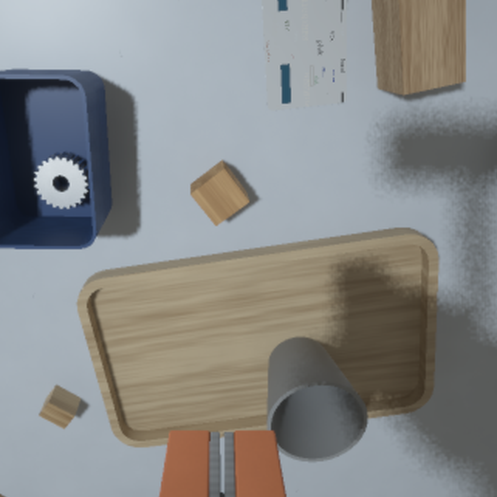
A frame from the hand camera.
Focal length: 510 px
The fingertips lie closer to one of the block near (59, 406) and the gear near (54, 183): the gear.
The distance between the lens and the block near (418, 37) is 28.7 cm.
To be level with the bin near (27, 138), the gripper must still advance 25.9 cm.
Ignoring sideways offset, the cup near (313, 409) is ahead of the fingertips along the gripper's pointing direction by 19.5 cm.
